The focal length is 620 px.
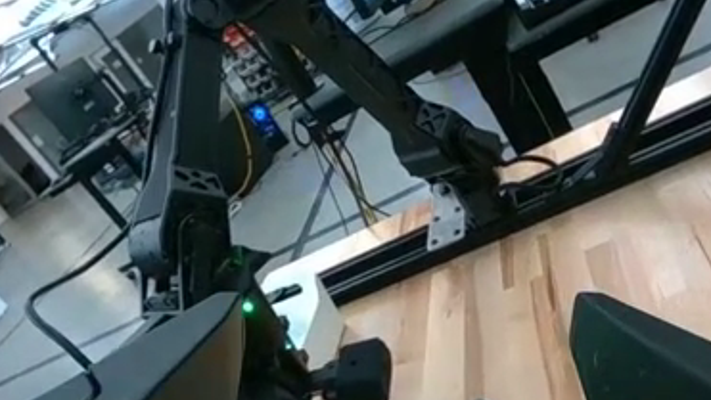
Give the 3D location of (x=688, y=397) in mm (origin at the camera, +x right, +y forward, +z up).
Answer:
(41, 75, -24)

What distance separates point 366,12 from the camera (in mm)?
962

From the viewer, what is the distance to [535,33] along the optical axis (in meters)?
1.082

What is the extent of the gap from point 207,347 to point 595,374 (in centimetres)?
6.0

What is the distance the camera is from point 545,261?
635 mm

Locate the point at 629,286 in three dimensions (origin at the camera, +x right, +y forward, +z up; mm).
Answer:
(239, 539, -75)

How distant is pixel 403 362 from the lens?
629 mm

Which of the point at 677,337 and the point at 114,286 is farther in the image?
the point at 114,286

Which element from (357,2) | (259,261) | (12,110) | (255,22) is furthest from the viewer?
(12,110)

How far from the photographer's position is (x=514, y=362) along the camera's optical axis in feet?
1.772

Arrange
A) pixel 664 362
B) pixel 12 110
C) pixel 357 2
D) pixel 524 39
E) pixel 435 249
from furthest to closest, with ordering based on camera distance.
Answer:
pixel 12 110 > pixel 524 39 > pixel 357 2 > pixel 435 249 > pixel 664 362

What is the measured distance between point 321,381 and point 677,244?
33.6 cm

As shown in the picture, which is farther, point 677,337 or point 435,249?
point 435,249

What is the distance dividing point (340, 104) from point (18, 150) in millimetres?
4972

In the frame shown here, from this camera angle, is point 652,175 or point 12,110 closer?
point 652,175

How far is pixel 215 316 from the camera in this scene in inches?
3.68

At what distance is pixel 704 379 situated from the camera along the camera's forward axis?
0.073 meters

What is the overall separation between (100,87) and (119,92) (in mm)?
143

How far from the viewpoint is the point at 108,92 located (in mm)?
4559

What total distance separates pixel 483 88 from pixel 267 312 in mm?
788

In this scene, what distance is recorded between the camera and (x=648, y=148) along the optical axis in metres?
0.665

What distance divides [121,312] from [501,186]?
12.826 ft

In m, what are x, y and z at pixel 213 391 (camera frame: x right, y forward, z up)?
(-0.021, 0.090, -0.028)
